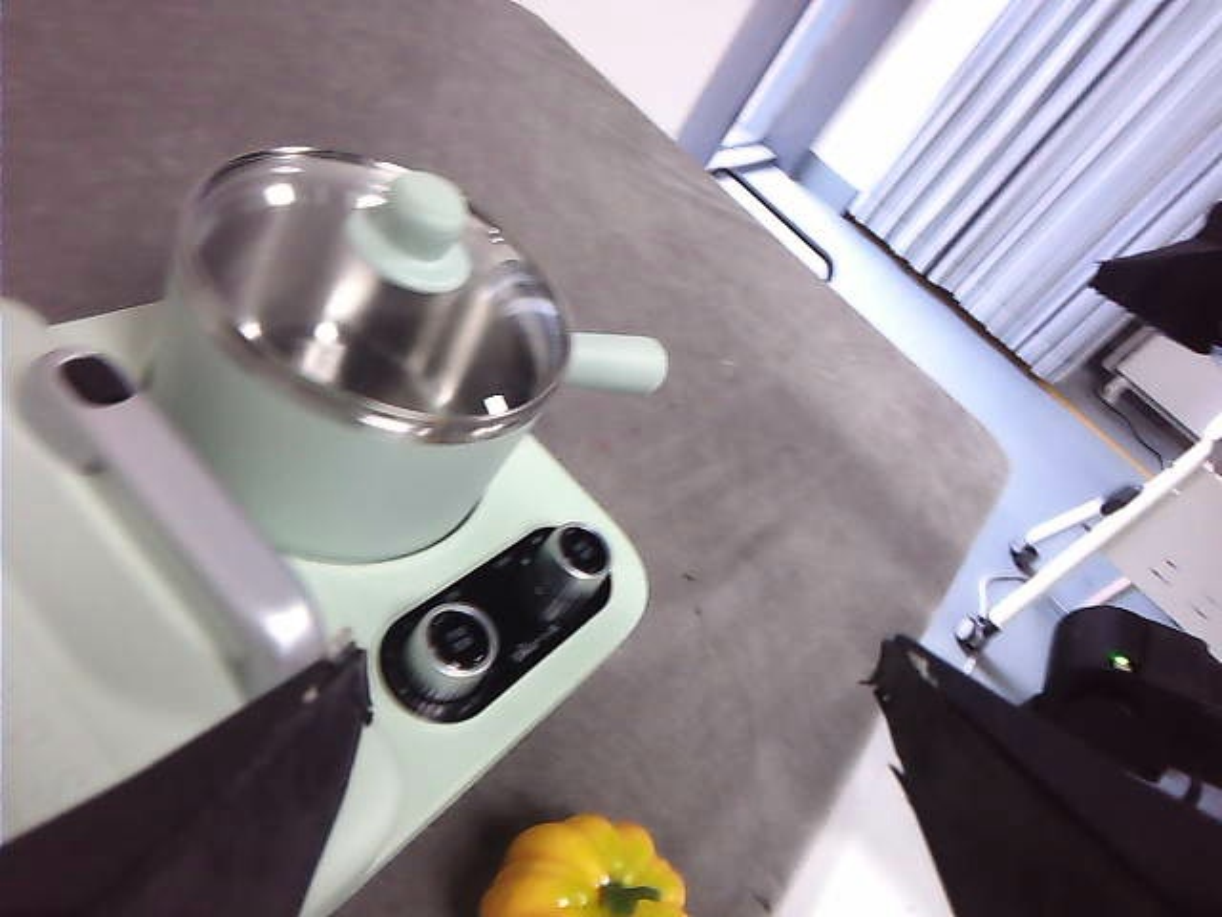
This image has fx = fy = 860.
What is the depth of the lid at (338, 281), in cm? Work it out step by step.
Physical span ≈ 15.7 cm
Edges: (180, 235), (568, 349)
Span in pixels = sqrt((568 - 180)^2 + (349 - 235)^2) = 404 px
Distance = focal length * physical span / span in pixels = 860 * 15.7 / 404 = 33.4 cm
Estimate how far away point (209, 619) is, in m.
0.276
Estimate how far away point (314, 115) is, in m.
0.666
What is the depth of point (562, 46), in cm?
101.8
